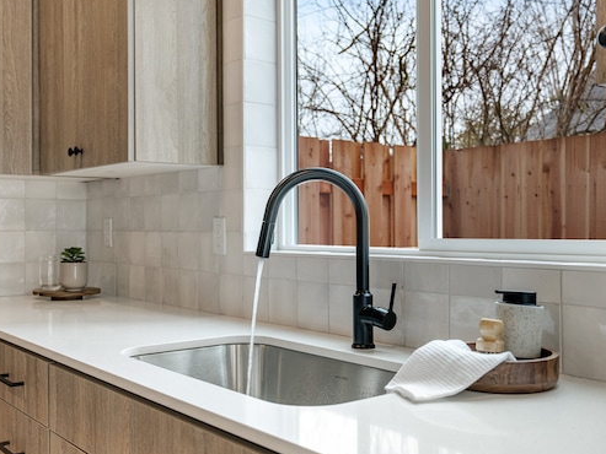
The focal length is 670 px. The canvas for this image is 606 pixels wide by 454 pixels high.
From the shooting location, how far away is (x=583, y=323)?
128 cm

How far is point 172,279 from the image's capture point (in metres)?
2.44

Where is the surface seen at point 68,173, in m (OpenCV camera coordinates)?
(-0.89, -0.20, 2.49)

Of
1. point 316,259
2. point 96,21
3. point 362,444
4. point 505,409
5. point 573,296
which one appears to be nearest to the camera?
point 362,444

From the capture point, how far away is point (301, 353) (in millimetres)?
1641

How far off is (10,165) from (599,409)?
2.20 meters

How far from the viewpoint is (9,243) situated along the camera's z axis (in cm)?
280

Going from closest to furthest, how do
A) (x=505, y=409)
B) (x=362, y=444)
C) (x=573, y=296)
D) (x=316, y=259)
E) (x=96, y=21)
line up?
(x=362, y=444)
(x=505, y=409)
(x=573, y=296)
(x=316, y=259)
(x=96, y=21)

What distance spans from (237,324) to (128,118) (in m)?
0.71

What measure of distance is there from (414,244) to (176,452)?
0.92 m

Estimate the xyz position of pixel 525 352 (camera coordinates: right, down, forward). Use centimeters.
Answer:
(40, 23, 122)

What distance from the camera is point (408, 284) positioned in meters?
1.60

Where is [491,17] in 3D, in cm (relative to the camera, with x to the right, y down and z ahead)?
(45, -50, 161)

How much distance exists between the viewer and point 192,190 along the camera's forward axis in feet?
7.68

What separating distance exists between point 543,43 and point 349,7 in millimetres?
699

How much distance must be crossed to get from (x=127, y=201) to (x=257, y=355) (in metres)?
1.21

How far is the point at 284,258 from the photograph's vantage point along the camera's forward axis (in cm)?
195

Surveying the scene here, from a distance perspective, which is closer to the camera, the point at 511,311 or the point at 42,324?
the point at 511,311

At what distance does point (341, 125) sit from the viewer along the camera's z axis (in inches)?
79.9

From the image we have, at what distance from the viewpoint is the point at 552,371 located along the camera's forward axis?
1.18m

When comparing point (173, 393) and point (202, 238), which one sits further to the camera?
point (202, 238)

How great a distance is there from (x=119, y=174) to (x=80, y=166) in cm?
31

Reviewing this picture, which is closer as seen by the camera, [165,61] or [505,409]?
[505,409]
